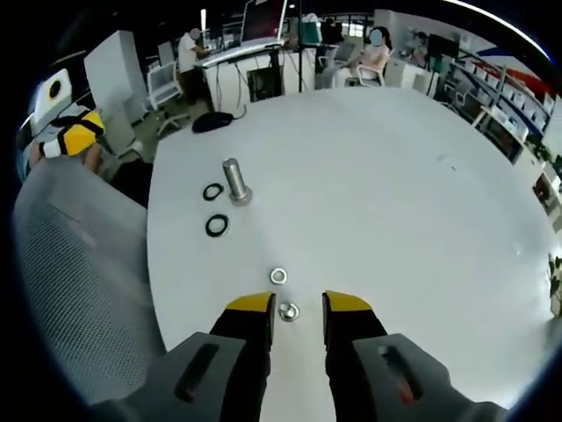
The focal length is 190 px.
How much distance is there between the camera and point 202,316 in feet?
0.534

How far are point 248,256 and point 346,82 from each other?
7.230 feet

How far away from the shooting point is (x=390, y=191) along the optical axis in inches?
10.20

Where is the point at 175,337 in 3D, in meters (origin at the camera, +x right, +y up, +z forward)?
(-0.136, -0.146, 0.143)

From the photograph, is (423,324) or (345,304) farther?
(423,324)

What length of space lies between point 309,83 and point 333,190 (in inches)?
84.55

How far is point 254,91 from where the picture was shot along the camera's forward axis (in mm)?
1990

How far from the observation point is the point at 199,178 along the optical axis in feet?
0.955

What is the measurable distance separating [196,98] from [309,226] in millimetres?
3751

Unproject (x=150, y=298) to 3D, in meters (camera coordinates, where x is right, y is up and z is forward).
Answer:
(-0.201, -0.125, 0.181)

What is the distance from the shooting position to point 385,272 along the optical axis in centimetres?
18.7

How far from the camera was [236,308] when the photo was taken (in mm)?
86

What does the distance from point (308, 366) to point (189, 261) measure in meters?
0.184

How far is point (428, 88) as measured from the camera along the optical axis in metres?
2.291

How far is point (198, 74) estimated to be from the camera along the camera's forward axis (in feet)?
7.726

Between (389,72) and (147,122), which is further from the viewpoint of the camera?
(147,122)

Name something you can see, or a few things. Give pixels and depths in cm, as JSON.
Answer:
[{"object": "small shiny silver metal washer", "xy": [288, 310], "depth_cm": 16.8}, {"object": "white round worktop", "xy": [395, 192], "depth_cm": 25.7}, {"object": "upright grey threaded metal stud", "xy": [234, 181], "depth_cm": 22.1}]

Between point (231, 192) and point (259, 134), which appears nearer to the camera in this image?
point (231, 192)
